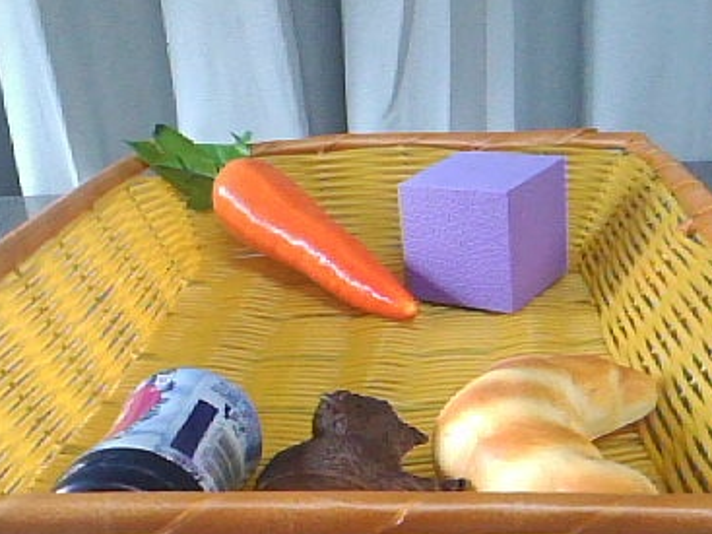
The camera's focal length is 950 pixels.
The span of the cube at pixel (484, 214) from edge to edge is 8.3 centimeters.
The straight-line distance between the carrot at pixel (260, 204) and the cube at pixel (484, 214) is 11.6 centimeters.
From where the picture was taken, the carrot at pixel (260, 204) is about 48.4 centimeters away.
